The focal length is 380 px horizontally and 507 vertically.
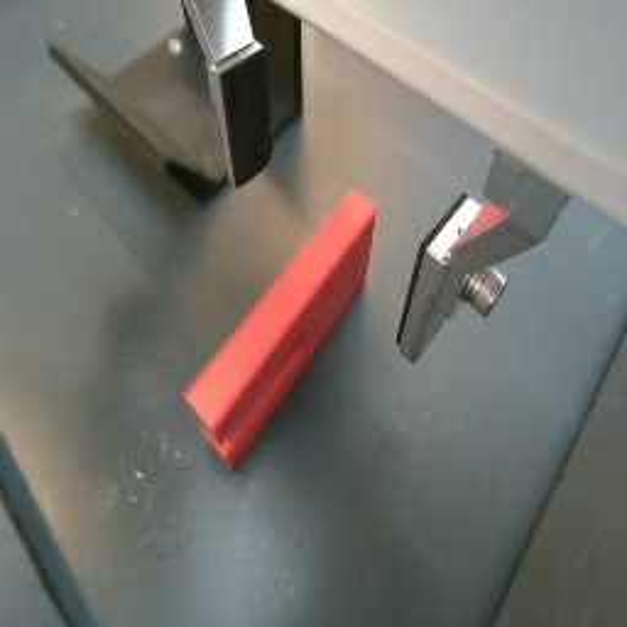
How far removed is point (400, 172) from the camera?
23.8 cm

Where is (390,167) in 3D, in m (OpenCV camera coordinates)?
(0.053, -0.069, 0.240)

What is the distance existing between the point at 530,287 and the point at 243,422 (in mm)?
158

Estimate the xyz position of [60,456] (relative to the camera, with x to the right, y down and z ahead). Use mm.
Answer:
(-110, 48, 169)

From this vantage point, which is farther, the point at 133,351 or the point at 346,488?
the point at 133,351

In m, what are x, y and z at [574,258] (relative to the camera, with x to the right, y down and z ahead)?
(0.148, -0.023, 0.210)

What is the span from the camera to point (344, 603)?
0.145m

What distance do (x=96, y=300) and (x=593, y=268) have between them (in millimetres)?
269

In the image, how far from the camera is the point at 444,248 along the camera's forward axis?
10.5 cm

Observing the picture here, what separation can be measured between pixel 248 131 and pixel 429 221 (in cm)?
11.5

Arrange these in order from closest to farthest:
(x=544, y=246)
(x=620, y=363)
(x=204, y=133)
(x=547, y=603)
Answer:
1. (x=547, y=603)
2. (x=620, y=363)
3. (x=544, y=246)
4. (x=204, y=133)

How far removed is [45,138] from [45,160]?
0.058 feet

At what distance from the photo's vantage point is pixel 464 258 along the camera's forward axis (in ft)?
0.329

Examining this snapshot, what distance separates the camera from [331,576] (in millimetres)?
149

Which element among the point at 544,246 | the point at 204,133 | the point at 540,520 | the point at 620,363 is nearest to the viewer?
the point at 540,520

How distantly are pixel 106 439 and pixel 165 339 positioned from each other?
0.143ft

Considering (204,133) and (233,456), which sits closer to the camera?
(233,456)

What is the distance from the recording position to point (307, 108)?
0.264m

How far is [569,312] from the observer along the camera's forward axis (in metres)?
0.195

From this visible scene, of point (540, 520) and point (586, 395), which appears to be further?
point (586, 395)

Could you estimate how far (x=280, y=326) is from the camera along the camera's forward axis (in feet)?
0.485

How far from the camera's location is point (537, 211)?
0.084 metres

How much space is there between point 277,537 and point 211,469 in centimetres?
3.6
